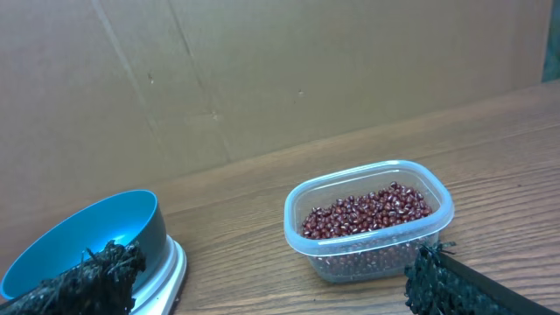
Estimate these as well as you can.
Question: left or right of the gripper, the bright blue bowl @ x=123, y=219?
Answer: left

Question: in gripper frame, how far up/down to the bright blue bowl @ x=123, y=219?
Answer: 18.1 centimeters down

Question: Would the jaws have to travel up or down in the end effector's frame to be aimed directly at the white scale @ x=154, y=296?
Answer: down

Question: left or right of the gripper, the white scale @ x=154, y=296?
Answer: left

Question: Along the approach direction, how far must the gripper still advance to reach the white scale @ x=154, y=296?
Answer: 15.0 centimeters

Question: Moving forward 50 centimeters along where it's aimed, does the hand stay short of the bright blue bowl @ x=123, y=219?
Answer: no

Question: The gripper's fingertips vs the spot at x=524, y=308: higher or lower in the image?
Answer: higher

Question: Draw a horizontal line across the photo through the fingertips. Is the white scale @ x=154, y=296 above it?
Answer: no

